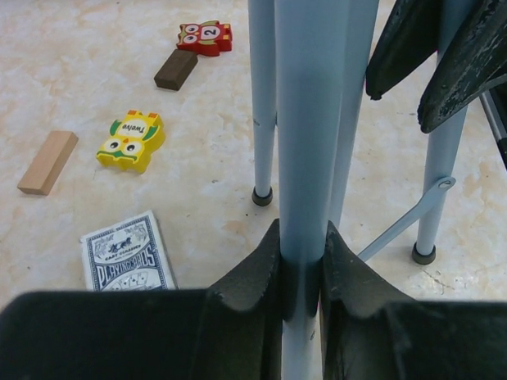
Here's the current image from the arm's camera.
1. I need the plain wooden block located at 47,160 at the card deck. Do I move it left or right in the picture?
right
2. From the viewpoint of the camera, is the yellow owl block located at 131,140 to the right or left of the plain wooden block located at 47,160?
right
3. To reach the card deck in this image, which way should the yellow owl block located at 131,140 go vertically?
down
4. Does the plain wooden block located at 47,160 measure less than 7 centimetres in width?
yes
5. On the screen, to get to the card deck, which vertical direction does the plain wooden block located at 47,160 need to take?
down
